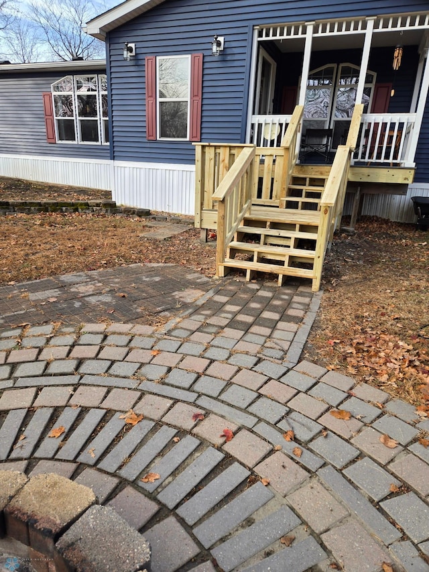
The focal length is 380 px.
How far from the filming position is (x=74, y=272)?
4.67 metres

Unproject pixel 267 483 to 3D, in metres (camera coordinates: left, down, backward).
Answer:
(-0.25, 0.94, -1.80)

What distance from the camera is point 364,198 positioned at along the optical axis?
860 centimetres

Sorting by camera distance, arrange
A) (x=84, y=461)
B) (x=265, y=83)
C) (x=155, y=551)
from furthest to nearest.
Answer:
(x=265, y=83)
(x=84, y=461)
(x=155, y=551)

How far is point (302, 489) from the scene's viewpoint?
5.82 ft

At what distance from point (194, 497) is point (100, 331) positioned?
5.87ft

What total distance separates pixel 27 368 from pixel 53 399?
462mm

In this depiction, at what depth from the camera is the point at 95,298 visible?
12.8ft

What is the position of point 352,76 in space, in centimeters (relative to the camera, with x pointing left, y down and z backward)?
(-331, -502, -909)

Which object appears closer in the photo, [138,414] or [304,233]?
[138,414]

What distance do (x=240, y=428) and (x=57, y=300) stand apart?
8.19 feet

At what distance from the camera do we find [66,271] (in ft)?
15.4

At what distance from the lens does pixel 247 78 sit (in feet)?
25.2

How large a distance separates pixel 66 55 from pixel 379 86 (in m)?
31.6

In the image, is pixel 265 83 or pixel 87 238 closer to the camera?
pixel 87 238

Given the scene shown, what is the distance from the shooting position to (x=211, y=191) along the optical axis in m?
5.57

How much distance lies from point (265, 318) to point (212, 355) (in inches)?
32.8

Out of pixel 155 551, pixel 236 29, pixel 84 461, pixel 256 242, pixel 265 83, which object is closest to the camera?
pixel 155 551

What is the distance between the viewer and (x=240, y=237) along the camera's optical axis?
5.21 meters

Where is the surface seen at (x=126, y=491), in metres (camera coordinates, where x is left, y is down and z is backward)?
(0.40, 0.94, -1.74)

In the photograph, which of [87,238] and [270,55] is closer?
[87,238]

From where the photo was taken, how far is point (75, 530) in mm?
1260

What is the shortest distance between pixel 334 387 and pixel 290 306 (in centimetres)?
134
